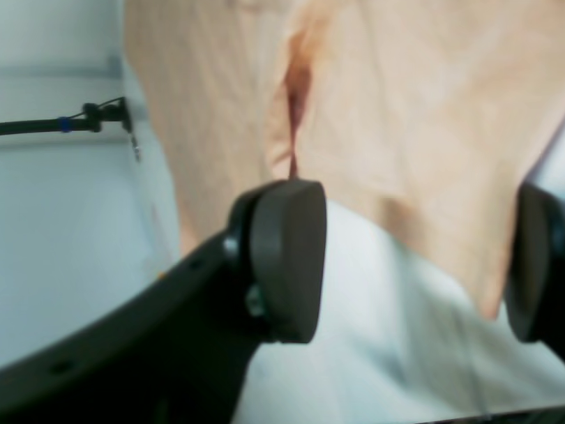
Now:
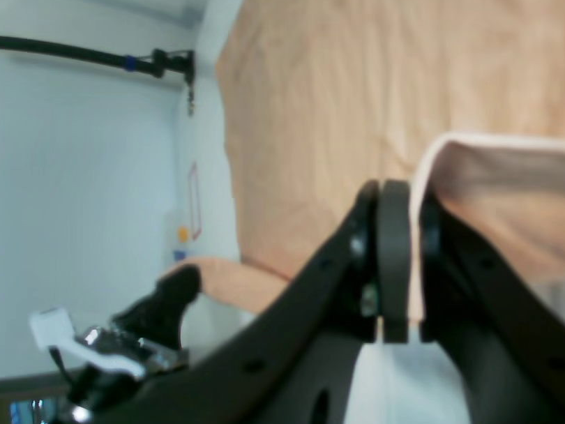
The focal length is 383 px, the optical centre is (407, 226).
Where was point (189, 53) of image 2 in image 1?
[120, 100]
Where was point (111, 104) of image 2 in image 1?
[63, 171]
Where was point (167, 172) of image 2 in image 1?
[135, 224]
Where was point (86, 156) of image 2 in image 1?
[50, 227]
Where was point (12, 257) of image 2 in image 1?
[1, 343]
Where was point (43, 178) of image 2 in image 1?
[13, 258]
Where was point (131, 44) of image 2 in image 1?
[63, 106]
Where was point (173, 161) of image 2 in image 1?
[138, 211]
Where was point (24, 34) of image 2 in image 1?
out of view
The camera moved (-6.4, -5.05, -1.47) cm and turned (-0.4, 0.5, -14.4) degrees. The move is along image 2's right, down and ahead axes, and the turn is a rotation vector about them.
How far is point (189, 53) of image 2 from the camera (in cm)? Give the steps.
Same point in image 1: (120, 100)
Lens distortion: small
Corrected for the turn = (120, 100) rotated by (0.4, -0.5, 14.4) degrees = (155, 28)
Shift in x = 155 - 189 = -34 px
Pixels from centre = 155 - 407 = -252 px
Depth = (focal length × move right - pixels from centre × move ahead) / shift = (383 × (-6.4) - (-252) × (-1.47)) / (-34) = (-2451.2 - 370.44) / (-34) = -2821.64 / (-34) = 83.0 cm
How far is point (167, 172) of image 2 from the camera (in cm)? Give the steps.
Same point in image 1: (135, 224)
Lens distortion: small
Corrected for the turn = (135, 224) rotated by (0.4, -0.5, 14.4) degrees = (139, 153)
Shift in x = 139 - 167 = -28 px
Pixels from centre = 139 - 407 = -268 px
Depth = (focal length × move right - pixels from centre × move ahead) / shift = (383 × (-6.4) - (-268) × (-1.47)) / (-28) = (-2451.2 - 393.96) / (-28) = -2845.16 / (-28) = 101.6 cm
